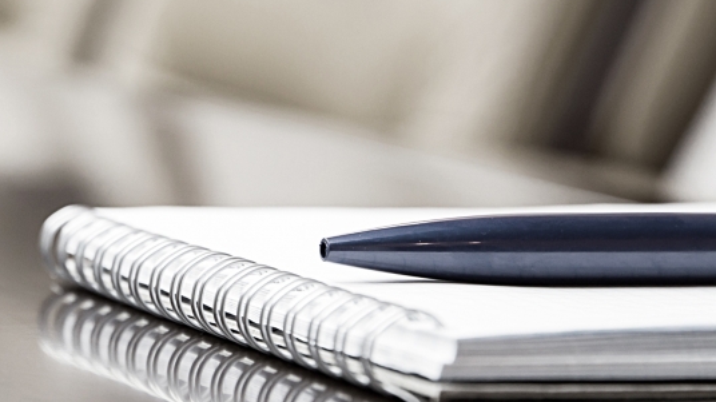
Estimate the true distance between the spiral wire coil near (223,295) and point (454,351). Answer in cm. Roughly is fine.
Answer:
5
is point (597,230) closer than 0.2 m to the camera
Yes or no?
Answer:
No
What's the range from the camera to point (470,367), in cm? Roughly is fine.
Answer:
43
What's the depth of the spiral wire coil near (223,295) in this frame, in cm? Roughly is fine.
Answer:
46
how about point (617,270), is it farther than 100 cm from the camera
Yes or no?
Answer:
No
